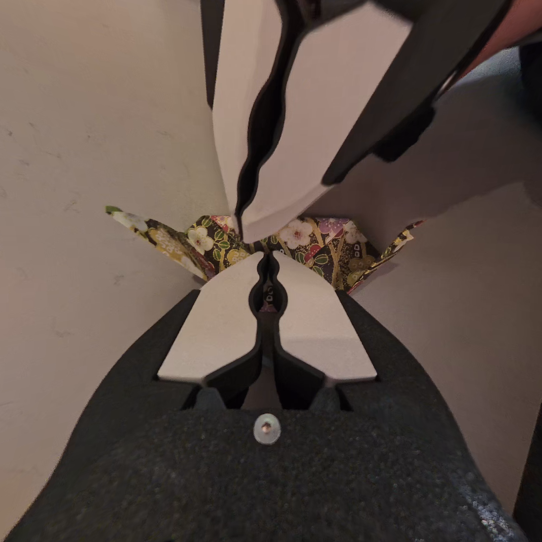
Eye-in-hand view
In this picture, how far from the camera is the floral paper at (x=319, y=249)?
a. 14.7 centimetres
b. 8.4 centimetres
c. 4.8 centimetres
a
From where this photo was taken, how far away is the spot at pixel (x=214, y=151)?
a. 15.3 centimetres
b. 2.0 centimetres
c. 7.7 centimetres
d. 3.9 centimetres
a
Compute the depth of the spot at pixel (x=416, y=345) in camera coordinates.
a. 8.4 centimetres
b. 14.5 centimetres
b
